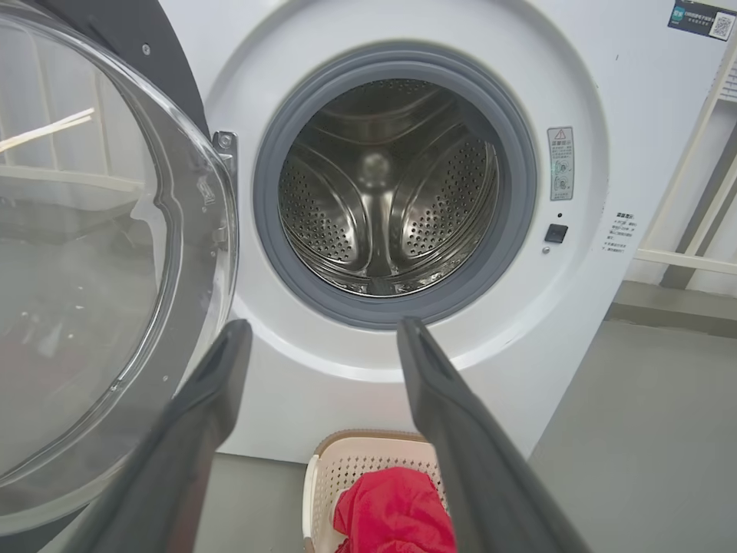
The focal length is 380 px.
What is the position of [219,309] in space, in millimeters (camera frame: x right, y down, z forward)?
(-133, 31, 324)

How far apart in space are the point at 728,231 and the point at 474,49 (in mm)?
1798

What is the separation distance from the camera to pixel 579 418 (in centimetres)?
94.1

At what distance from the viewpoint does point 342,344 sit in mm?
557

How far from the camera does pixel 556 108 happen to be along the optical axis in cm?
44.3

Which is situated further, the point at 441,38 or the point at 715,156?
the point at 715,156

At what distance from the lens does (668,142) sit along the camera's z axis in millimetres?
443

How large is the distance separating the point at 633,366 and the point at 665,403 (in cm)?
16.6

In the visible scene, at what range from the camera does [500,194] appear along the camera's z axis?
499 mm

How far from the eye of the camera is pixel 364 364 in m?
0.569

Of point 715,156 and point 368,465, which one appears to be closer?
point 368,465

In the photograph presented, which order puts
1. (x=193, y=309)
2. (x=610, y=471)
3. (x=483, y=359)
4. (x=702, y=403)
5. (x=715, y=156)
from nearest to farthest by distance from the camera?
(x=193, y=309), (x=483, y=359), (x=610, y=471), (x=702, y=403), (x=715, y=156)

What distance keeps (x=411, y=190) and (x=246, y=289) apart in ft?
1.553

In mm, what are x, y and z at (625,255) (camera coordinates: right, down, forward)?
(318, -25, 495)

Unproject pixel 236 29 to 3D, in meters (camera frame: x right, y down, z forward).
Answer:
(-0.135, -0.255, 0.380)

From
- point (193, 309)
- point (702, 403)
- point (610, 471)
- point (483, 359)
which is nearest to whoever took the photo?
point (193, 309)

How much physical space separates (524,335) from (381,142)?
1.591ft

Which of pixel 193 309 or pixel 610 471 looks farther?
pixel 610 471

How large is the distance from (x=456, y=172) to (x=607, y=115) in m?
0.402

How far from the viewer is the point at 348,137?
79.0cm

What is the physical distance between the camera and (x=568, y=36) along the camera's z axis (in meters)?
0.400

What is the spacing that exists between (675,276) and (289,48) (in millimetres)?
1982

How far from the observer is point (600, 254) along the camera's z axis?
494mm
